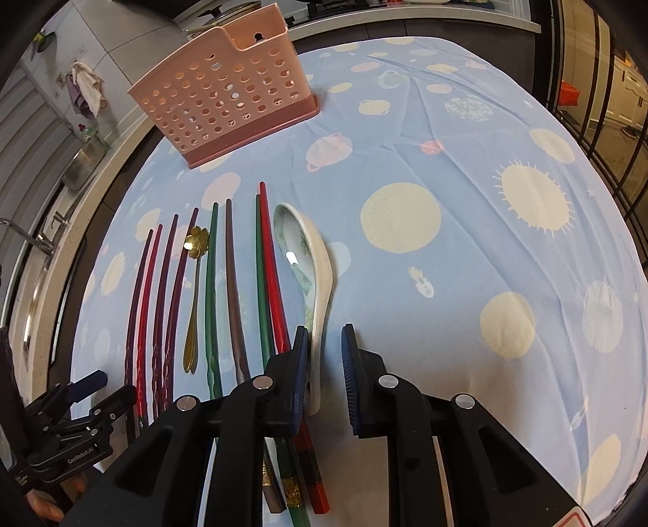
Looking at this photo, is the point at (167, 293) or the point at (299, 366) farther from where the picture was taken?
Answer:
the point at (167, 293)
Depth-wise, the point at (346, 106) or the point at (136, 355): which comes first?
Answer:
the point at (136, 355)
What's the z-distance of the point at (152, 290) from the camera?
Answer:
19.4 centimeters
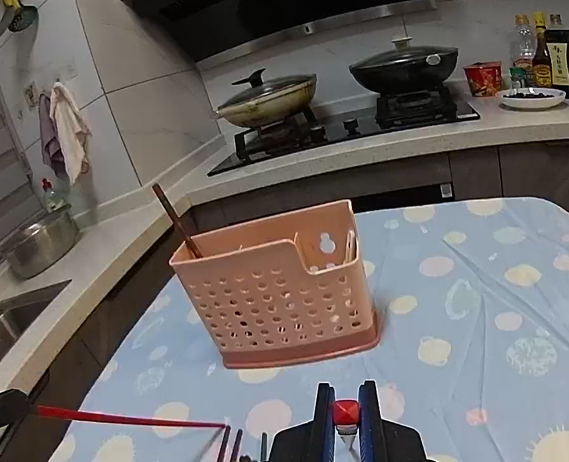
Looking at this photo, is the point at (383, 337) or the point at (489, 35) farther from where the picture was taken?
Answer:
the point at (489, 35)
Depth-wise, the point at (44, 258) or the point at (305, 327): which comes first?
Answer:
the point at (305, 327)
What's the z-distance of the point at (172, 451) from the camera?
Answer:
34.6 centimeters
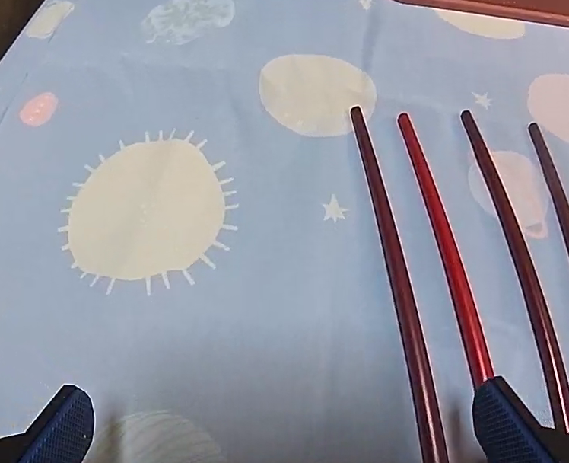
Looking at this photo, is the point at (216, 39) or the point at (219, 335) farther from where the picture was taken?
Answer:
the point at (216, 39)
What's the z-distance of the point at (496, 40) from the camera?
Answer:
21.0 centimeters
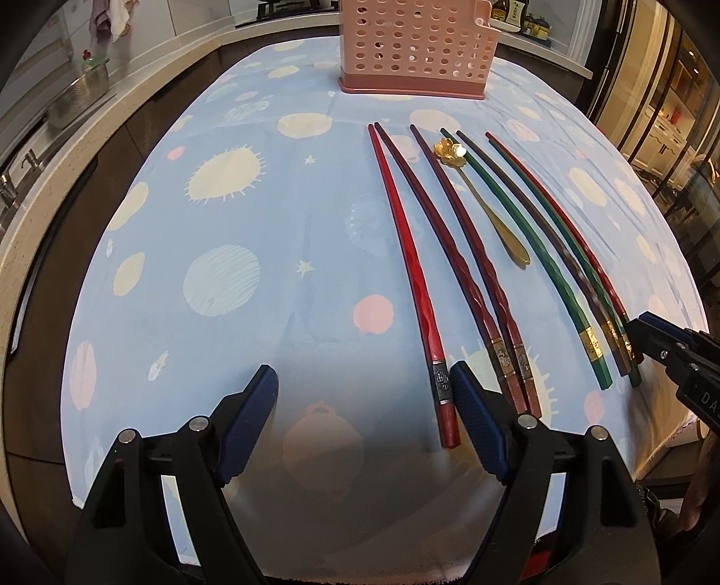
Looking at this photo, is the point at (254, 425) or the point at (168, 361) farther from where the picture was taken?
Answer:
the point at (168, 361)
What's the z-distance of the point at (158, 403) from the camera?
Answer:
10.6 centimeters
